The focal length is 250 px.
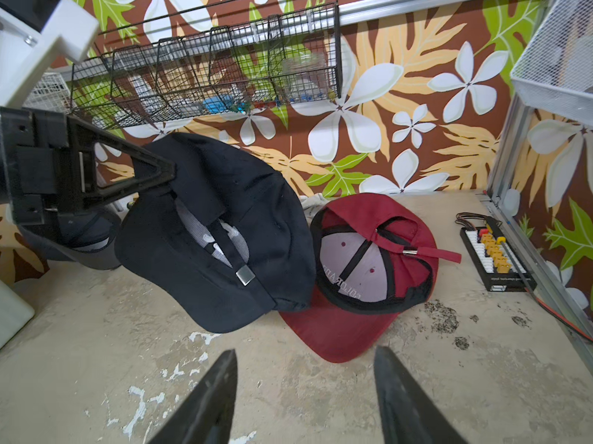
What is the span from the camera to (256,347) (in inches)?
16.33

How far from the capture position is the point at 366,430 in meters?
0.305

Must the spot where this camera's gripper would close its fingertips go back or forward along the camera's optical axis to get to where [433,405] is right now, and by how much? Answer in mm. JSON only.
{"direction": "back", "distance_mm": 29}

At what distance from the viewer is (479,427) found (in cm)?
28.6

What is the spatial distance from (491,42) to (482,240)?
1.185 ft

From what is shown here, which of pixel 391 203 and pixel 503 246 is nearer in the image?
pixel 391 203

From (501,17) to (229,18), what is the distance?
0.529 metres

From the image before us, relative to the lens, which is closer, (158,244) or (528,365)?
(158,244)

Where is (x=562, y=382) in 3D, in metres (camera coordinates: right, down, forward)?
(0.330, 0.186, 0.301)

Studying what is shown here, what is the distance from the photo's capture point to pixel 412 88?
543 mm

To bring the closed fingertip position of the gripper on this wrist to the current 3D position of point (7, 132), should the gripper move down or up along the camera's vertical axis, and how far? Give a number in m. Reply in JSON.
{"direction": "up", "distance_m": 0.098}

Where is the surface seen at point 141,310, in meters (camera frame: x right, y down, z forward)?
(-0.316, 0.169, 0.520)

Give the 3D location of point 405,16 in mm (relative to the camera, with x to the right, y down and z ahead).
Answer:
(210, -372, 475)

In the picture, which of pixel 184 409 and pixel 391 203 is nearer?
pixel 184 409

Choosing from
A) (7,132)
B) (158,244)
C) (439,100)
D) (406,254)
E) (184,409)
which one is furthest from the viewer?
(439,100)

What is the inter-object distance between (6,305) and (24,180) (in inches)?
22.72

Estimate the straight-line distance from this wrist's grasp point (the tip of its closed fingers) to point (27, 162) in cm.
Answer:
19.6

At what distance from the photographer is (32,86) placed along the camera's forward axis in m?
0.174

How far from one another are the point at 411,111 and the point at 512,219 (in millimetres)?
340

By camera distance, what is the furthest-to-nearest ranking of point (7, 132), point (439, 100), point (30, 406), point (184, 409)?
point (439, 100), point (30, 406), point (7, 132), point (184, 409)

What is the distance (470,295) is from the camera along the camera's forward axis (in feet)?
1.341

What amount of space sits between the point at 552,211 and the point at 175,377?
28.54 inches

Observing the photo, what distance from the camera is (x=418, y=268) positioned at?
39.1cm

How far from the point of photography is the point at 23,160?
15.5 cm

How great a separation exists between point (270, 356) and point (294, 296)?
0.561 feet

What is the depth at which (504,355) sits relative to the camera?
1.099 ft

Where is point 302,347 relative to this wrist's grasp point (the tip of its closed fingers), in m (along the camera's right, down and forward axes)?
(0.007, 0.137, 0.305)
